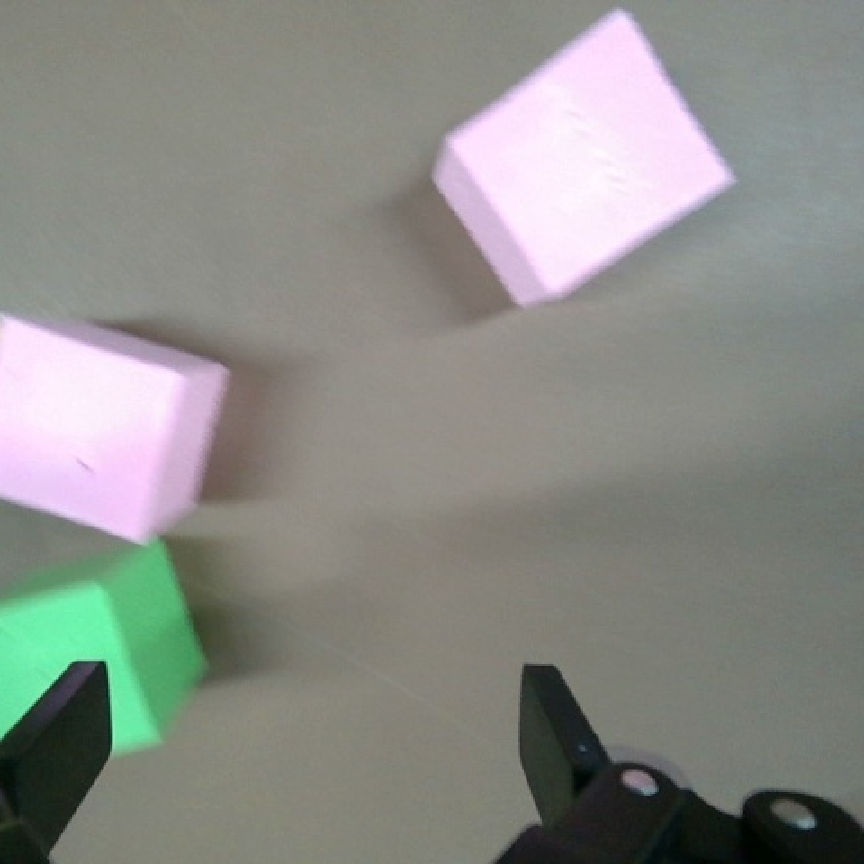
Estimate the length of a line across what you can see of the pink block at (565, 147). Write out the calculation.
Actual span: about 6.0 cm
Opposite edges: (522, 83), (633, 249)
Apparent span = sqrt((633 - 522)^2 + (249 - 83)^2) = 200 px
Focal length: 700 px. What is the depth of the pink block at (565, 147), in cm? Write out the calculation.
Depth = focal length * actual span / apparent span = 700 * 6.0 / 200 = 21.0 cm
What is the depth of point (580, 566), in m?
0.289
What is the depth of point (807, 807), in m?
0.095
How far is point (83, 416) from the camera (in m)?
0.229
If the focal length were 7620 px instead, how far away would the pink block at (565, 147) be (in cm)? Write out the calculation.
Depth = focal length * actual span / apparent span = 7620 * 6.0 / 200 = 228.6 cm
